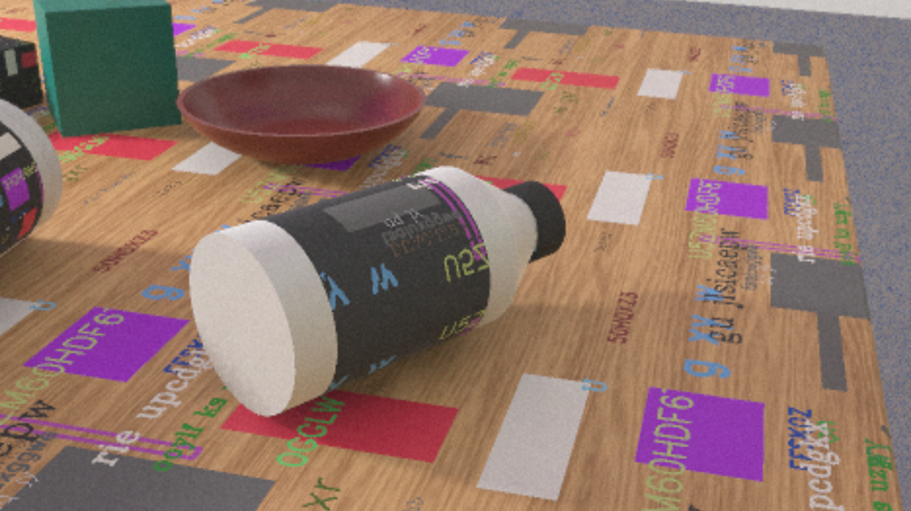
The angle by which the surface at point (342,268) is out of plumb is 43 deg.
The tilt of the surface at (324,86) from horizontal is 48 deg.
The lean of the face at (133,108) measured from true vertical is 0 deg.
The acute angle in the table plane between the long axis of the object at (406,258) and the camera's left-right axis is 42 deg.
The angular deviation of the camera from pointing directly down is 65 deg.
